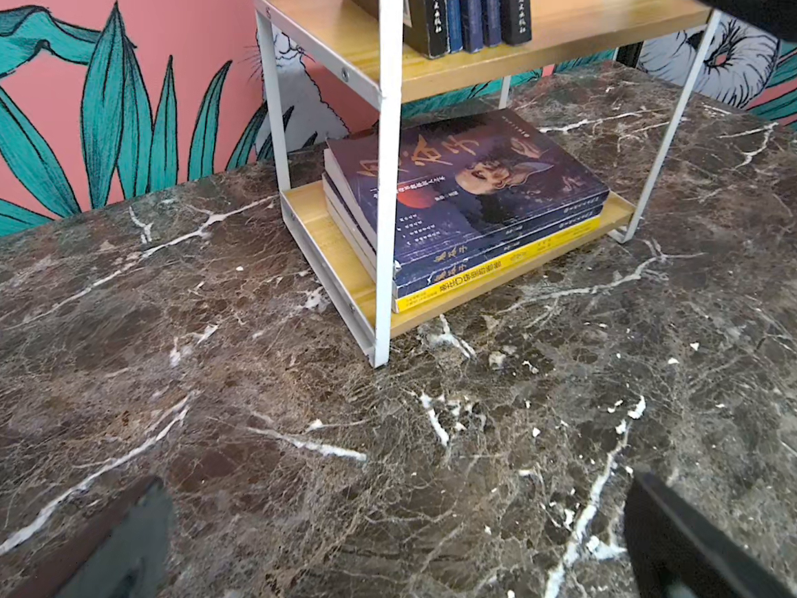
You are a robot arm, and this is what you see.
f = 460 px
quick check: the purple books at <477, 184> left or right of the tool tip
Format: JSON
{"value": "right"}
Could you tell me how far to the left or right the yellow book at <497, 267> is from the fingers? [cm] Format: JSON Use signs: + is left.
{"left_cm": -8.9}
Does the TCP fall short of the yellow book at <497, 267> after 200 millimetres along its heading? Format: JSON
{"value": true}
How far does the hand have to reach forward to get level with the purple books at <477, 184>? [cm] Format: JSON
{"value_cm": 31.3}
